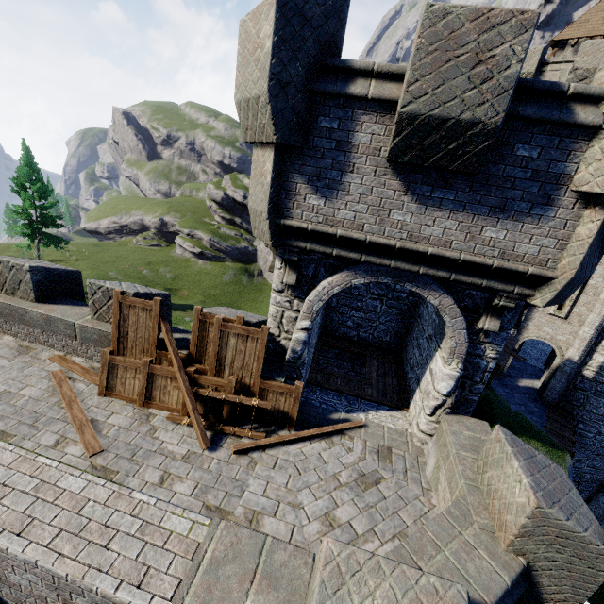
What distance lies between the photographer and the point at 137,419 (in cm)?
638

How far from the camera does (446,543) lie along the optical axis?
4051mm

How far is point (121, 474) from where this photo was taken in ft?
17.2

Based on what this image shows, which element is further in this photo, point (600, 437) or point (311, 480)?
point (600, 437)

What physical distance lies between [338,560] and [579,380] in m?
19.1

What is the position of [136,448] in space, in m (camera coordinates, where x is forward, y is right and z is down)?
(5.73, -3.14, 2.79)

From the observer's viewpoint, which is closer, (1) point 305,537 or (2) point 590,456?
(1) point 305,537

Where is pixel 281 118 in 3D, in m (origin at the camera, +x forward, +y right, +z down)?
(4.70, -0.32, -2.85)

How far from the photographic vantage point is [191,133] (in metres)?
77.2

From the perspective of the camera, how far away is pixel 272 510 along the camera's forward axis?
5.09m

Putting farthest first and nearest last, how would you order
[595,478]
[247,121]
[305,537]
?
[595,478] → [247,121] → [305,537]

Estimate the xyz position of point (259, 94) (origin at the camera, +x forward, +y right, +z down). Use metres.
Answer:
(4.65, -0.66, -3.19)

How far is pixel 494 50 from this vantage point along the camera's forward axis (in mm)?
3752

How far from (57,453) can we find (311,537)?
4.69 metres

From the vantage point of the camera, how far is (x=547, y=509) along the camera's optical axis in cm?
371

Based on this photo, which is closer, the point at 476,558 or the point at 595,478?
the point at 476,558

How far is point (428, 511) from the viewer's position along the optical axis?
18.1 ft

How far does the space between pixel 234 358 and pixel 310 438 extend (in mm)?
2402

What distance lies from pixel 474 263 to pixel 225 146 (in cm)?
8324

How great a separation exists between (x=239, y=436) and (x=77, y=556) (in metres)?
3.28

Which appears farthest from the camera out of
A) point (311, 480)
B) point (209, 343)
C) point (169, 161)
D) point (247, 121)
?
point (169, 161)

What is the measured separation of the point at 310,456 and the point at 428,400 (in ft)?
9.16

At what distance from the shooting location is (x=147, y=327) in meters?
6.86
